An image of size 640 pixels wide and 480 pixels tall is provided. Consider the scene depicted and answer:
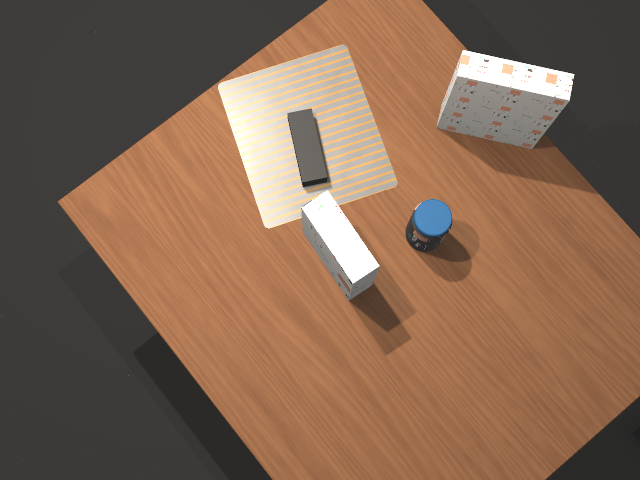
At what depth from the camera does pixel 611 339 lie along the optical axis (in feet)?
5.72

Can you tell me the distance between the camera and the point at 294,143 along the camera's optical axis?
1792 mm

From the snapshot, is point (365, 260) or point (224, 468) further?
point (224, 468)

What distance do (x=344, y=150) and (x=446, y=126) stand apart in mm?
224

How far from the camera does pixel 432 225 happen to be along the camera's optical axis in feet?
5.39

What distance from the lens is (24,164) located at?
255.8 centimetres

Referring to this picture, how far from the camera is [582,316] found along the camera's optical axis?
5.757 ft

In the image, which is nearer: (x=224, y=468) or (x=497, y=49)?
(x=224, y=468)

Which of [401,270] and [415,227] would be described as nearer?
[415,227]

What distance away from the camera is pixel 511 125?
1732mm

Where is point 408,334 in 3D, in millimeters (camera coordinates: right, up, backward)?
(182, -194, -1745)

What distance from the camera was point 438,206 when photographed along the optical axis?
65.04 inches

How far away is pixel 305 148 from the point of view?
179.0cm

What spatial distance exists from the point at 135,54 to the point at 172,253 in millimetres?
1080

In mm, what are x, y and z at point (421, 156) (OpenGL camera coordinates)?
(218, 180, -1827)

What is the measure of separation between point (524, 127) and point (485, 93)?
161mm

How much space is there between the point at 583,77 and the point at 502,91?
3.820ft

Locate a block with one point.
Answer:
(307, 147)
